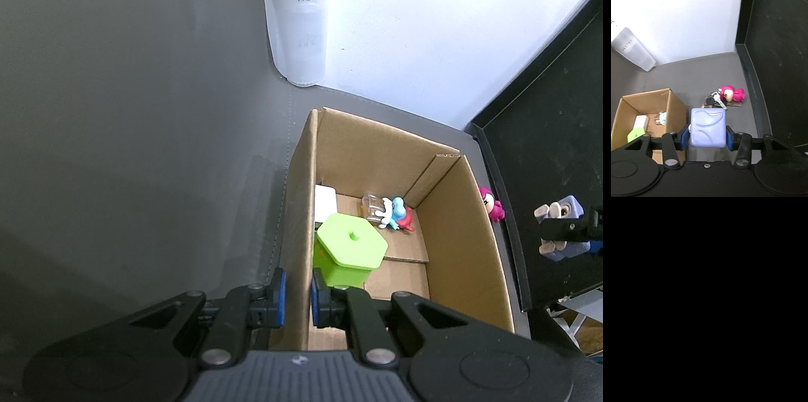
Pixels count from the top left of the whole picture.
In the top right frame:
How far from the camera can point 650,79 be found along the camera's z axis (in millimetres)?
387

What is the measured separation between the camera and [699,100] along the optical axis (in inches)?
12.89

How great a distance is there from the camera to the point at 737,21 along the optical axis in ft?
0.999

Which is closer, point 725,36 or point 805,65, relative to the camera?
point 805,65

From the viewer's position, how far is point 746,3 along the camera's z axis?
9.40 inches

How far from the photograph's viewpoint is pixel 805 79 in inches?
5.74

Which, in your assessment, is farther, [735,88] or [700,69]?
[700,69]

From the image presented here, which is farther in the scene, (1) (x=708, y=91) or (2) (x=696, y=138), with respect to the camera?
(1) (x=708, y=91)

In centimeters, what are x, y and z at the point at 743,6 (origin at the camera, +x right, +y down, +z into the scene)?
(9.3, -25.0, 25.1)

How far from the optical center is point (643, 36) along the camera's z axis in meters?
0.333

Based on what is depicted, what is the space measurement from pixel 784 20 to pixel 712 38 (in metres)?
0.246

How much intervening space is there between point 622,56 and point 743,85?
42.3 cm

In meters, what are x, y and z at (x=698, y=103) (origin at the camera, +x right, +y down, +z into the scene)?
(-0.030, 0.014, 0.324)

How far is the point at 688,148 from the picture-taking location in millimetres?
274

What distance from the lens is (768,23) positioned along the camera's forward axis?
22.1 centimetres

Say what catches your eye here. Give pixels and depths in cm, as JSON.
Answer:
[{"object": "lavender cube toy", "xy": [708, 127], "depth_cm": 11.8}, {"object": "box", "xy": [674, 111], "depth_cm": 23.8}, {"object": "tall black panel", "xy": [793, 64], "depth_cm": 17.1}]

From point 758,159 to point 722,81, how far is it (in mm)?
225

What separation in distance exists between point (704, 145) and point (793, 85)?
0.183m
